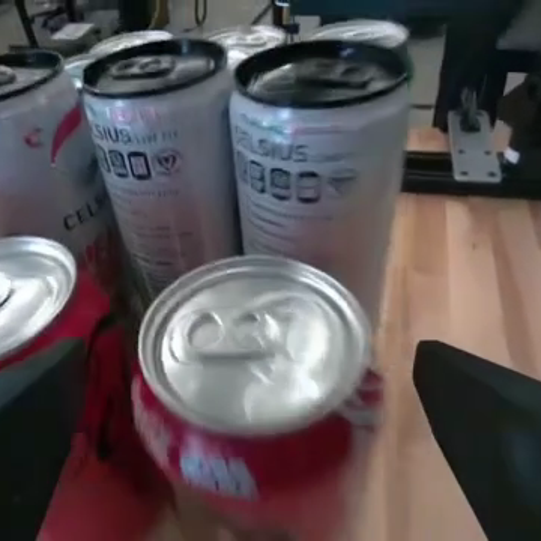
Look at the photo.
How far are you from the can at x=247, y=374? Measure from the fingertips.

approx. 0.003 m

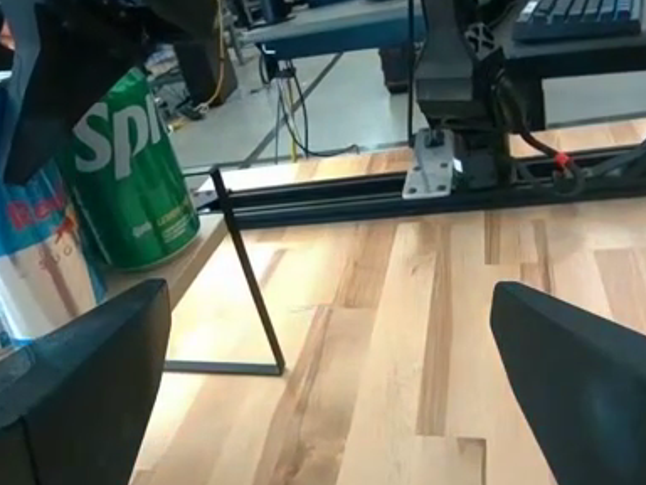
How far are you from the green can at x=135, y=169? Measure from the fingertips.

approx. 0.214 m

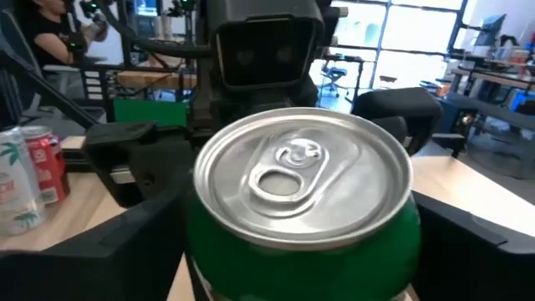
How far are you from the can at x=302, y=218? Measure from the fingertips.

approx. 0.043 m

